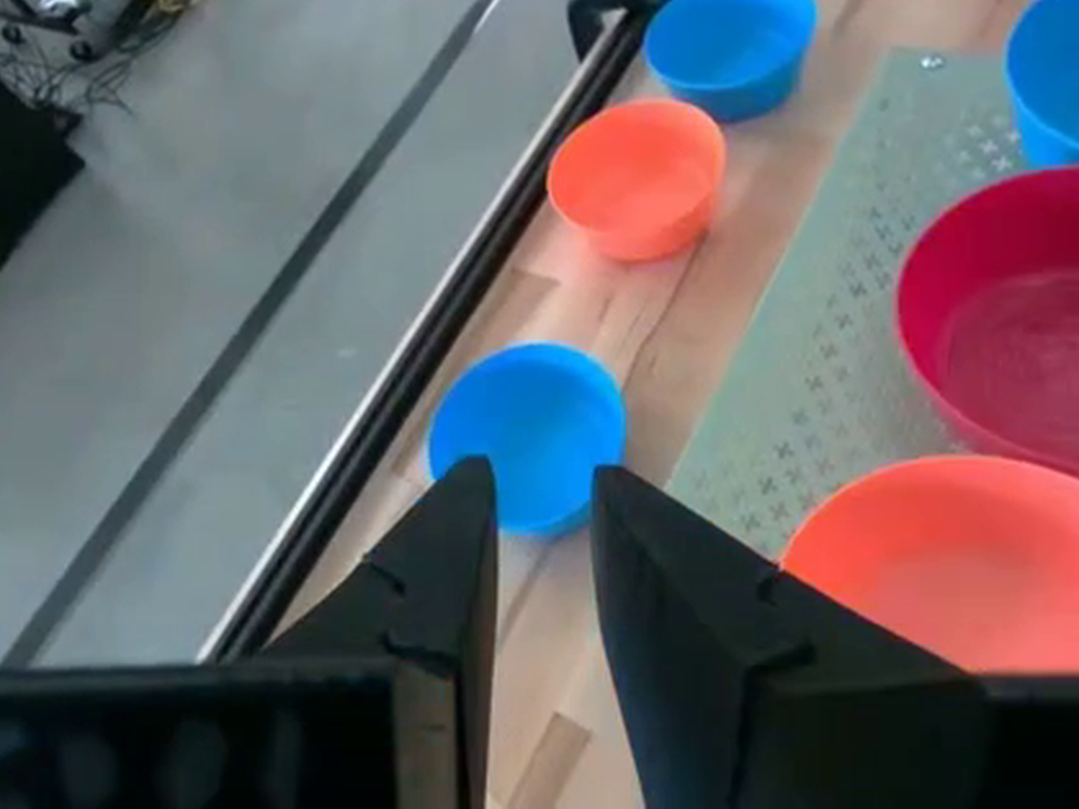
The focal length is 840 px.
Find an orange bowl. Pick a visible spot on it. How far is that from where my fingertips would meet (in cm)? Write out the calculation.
Where the fingertips would meet: pixel (550, 499), depth ≈ 11.0 cm
Orange bowl: pixel (634, 176), depth ≈ 60.6 cm
Ahead = object depth - fingertip depth = 60.6 - 11.0 = 49.6 cm
Right of the fingertips ≈ 10.7 cm
Down from the fingertips ≈ -14.7 cm
Straight-line distance = √(ahead² + right² + down²) = √(49.6² + 10.7² + (-14.7)²) = 52.8 cm
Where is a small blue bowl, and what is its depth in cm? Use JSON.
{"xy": [732, 32], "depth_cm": 64.2}
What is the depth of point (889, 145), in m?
0.383
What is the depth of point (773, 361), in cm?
35.0
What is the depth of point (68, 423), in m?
2.047
